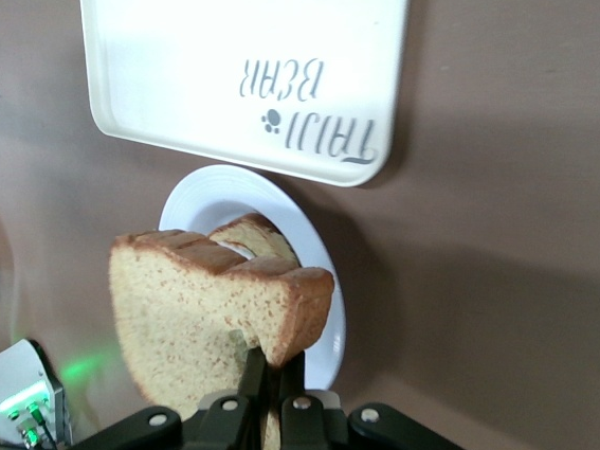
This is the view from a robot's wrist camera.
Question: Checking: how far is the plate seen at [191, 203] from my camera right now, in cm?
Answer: 36.8 centimeters.

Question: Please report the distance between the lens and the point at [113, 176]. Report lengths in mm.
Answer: 501 millimeters.

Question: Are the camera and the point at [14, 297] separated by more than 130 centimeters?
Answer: No.

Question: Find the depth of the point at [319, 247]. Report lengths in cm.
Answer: 28.8 centimeters.

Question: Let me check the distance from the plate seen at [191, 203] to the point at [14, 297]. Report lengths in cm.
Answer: 72.4 centimeters.

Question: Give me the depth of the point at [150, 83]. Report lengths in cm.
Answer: 41.2 centimeters.

